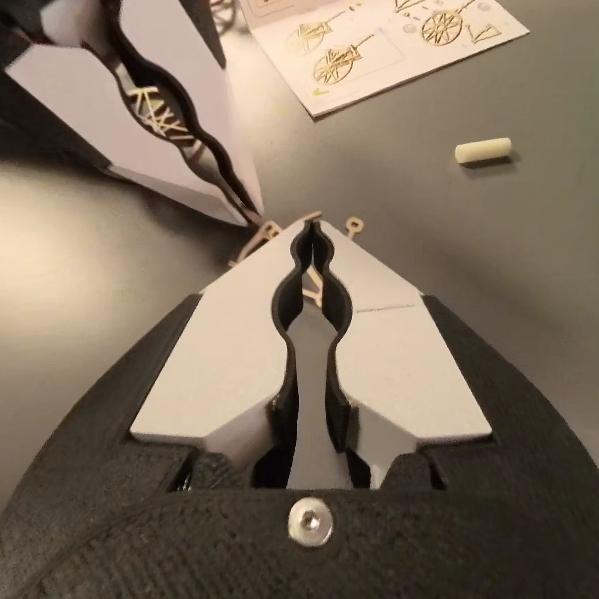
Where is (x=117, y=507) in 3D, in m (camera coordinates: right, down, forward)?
(-0.026, 0.029, 0.060)

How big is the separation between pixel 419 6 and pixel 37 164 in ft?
0.856

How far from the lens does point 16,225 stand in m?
0.191

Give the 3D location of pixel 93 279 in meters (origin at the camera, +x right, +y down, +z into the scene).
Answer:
(-0.095, -0.011, 0.181)

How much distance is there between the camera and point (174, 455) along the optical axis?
0.066 meters

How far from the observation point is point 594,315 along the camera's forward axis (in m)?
0.168

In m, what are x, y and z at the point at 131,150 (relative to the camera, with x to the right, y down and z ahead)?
(-0.064, -0.059, 0.144)

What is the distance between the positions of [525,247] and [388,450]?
154 mm

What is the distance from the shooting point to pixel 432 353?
0.080m

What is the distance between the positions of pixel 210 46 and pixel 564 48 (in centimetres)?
23.1

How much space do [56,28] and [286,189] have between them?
0.111 meters

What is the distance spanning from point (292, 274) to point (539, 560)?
74mm

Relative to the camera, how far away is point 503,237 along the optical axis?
0.182 metres

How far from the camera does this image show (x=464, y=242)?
18.2 cm

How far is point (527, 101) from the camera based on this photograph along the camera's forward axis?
0.210 metres

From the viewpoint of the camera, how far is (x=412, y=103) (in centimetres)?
21.1

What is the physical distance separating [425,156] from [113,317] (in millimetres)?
176

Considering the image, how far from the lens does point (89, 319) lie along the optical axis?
17.5 cm
